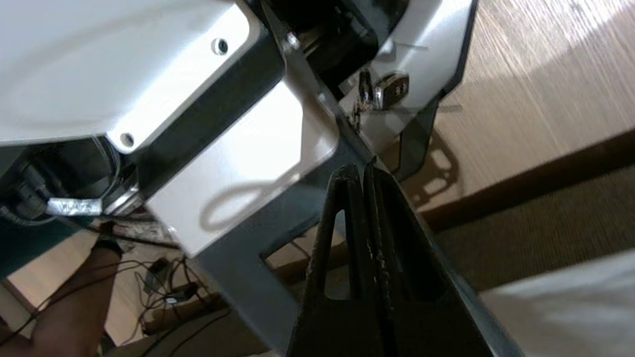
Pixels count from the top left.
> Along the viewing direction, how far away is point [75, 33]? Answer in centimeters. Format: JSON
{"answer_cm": 15.7}
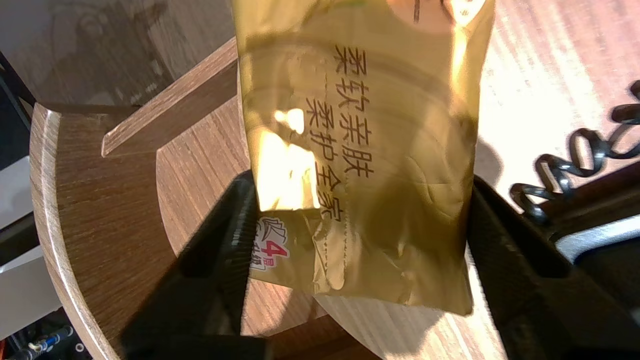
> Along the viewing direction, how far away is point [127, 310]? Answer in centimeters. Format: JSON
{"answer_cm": 26.8}
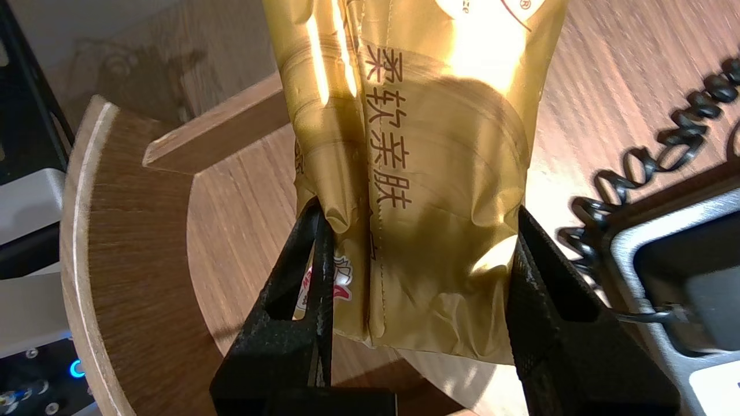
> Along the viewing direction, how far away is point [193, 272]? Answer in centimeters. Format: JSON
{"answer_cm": 33.9}
